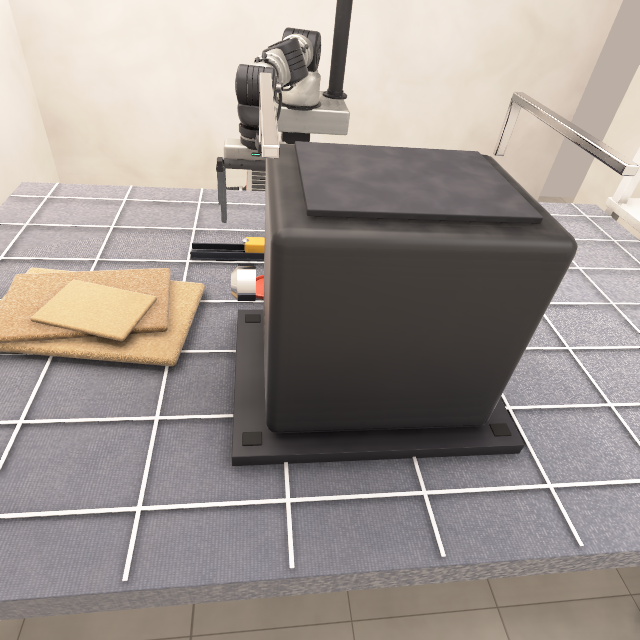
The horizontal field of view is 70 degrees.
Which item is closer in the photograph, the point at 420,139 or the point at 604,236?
the point at 604,236

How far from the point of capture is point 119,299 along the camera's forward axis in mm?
879

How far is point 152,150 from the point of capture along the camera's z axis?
8.822ft

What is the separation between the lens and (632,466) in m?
0.748

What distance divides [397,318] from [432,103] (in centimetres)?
253.5

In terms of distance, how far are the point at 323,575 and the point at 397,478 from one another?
0.590 ft

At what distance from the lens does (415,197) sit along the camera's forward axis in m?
0.548

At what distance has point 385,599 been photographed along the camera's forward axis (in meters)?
1.222

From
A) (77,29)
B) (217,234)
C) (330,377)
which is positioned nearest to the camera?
(330,377)

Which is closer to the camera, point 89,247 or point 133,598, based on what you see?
point 133,598

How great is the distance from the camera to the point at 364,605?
1.206 meters

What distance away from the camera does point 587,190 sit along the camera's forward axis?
92.97 inches

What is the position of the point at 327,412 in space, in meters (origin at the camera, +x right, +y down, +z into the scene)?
(0.011, 0.135, 0.669)

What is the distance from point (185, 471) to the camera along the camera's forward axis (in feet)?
2.192

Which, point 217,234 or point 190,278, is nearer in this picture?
point 190,278

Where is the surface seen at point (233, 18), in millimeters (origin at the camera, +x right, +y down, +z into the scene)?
(-436, -1520, 2313)

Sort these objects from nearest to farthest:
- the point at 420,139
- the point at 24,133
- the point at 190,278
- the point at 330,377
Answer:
the point at 330,377 → the point at 190,278 → the point at 24,133 → the point at 420,139

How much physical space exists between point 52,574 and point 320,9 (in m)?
2.608

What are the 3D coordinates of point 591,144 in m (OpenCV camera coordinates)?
(0.302, -0.195, 0.510)

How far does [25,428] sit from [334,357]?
492 mm

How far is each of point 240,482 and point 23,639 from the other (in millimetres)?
889

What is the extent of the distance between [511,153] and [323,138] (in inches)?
48.09

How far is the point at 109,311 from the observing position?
33.47 inches
